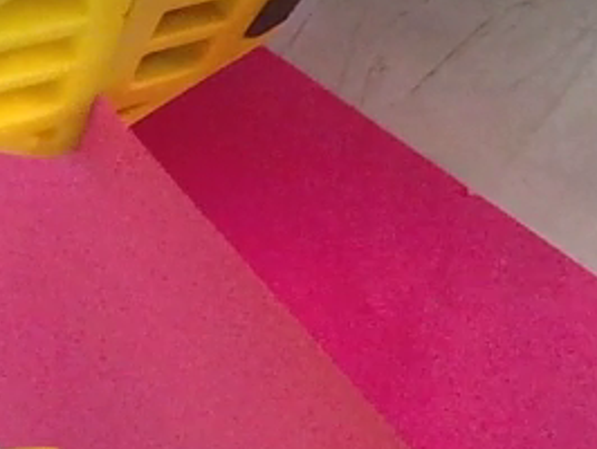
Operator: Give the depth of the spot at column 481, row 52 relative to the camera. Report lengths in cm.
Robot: 13.6 cm
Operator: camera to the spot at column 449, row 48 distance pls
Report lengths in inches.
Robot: 5.4 in
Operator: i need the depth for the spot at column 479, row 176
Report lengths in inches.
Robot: 5.3 in
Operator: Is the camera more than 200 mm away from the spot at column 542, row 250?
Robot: no
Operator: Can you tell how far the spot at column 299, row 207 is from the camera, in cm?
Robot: 15.0 cm
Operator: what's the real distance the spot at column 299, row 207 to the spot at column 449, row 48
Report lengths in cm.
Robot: 3.6 cm
